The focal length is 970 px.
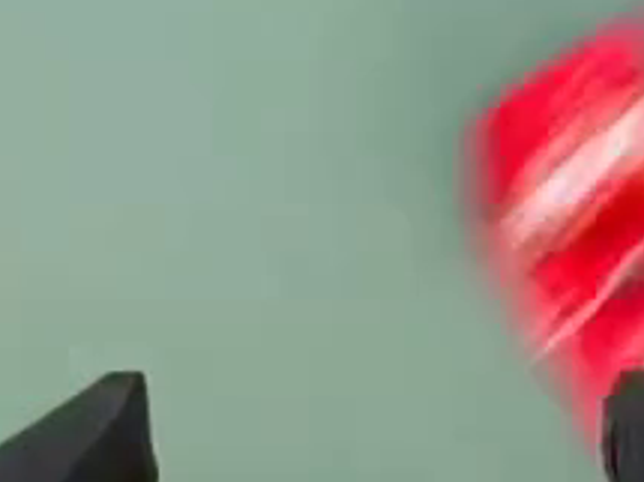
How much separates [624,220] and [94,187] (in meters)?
0.186

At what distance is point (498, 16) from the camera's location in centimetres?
31.7

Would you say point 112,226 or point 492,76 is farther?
point 112,226

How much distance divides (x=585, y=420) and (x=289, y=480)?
0.108m

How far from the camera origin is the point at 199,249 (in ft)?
1.157

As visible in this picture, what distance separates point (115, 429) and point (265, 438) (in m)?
0.275

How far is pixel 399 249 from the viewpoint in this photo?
336 mm

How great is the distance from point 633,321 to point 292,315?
116mm

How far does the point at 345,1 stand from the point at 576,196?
9.9 centimetres

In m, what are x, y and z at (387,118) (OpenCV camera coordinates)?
(0.022, -0.041, 0.330)

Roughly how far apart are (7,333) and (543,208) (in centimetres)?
20.8

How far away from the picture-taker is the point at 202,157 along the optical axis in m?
0.347

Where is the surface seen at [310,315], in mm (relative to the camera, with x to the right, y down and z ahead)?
(-4, 27, 347)

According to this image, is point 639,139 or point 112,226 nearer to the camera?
point 639,139

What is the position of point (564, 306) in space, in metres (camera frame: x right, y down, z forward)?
(0.078, 0.021, 0.315)

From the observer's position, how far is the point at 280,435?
0.356 metres

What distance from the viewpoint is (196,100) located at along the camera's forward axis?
34.5 centimetres

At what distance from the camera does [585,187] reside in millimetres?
302

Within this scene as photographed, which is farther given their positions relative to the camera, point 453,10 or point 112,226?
point 112,226

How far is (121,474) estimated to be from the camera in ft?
0.297

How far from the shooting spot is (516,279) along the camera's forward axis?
0.321m
